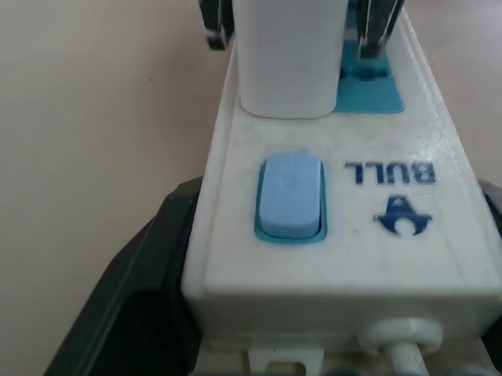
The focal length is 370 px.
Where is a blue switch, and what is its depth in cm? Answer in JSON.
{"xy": [290, 190], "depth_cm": 7.0}
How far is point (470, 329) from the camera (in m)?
0.068
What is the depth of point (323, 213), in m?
0.070
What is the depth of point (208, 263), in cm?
6.4
